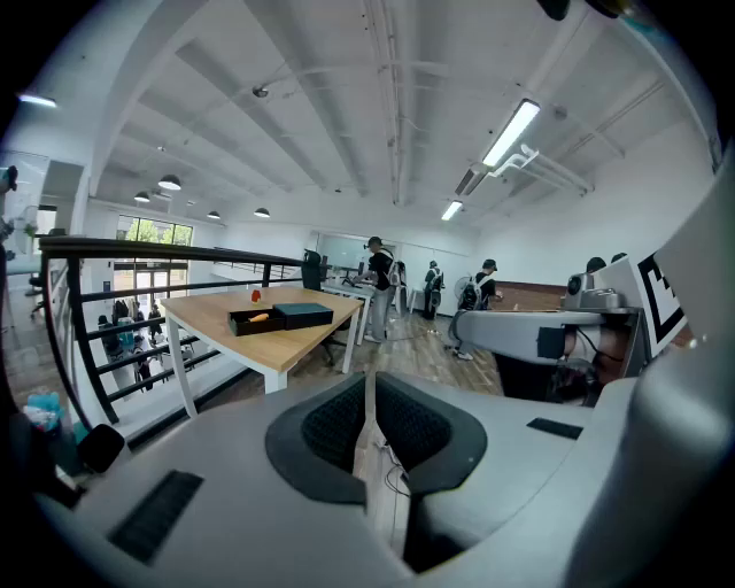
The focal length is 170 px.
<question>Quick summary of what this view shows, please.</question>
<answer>A fisheye view past a grey gripper of a bright upper-level workspace, with a wooden table holding an open dark box near a black railing and several people in the background.</answer>
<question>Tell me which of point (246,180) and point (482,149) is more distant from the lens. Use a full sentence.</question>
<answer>Of point (246,180) and point (482,149), the camera is farther from point (246,180).</answer>
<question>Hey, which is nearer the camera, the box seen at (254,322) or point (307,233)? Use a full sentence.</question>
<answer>Depth-wise, of the box seen at (254,322) and point (307,233), the nearer is the box seen at (254,322).</answer>
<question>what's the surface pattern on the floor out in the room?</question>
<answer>Wood-grain planks</answer>
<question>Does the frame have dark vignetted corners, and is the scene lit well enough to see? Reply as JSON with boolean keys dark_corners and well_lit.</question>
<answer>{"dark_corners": true, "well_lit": true}</answer>
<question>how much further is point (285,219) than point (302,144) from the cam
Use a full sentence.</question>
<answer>Point (285,219) sits deeper in the scene than point (302,144), by 249 cm.</answer>
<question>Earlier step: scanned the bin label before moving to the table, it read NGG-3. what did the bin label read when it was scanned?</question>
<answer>The bin label read NGG-3.</answer>
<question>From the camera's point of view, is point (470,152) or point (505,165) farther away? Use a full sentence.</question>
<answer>Ranking point (505,165) and point (470,152) by depth, the farther comes out as point (470,152).</answer>
